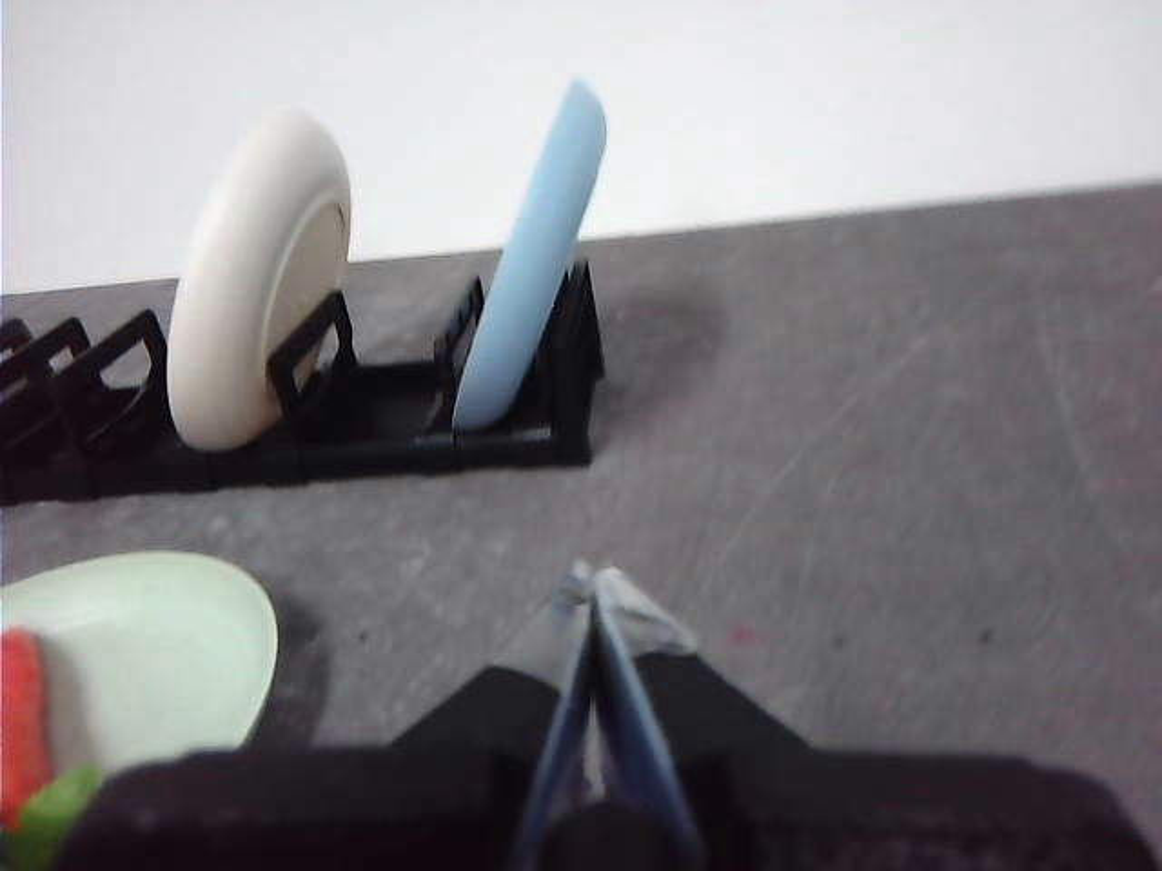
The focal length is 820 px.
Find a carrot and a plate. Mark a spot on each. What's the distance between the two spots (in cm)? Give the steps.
Carrot: pixel (26, 770), depth ≈ 27.7 cm
Plate: pixel (267, 253), depth ≈ 39.7 cm
Offset in the image plane ≈ 20.5 cm
Depth offset = 39.7 - 27.7 = 12.0 cm
Distance = sqrt(offset in the image plane^2 + depth offset^2) = sqrt(20.5^2 + 12.0^2) = 23.8 cm
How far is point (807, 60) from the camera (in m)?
0.68
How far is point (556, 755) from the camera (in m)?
0.09
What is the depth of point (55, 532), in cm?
46.0
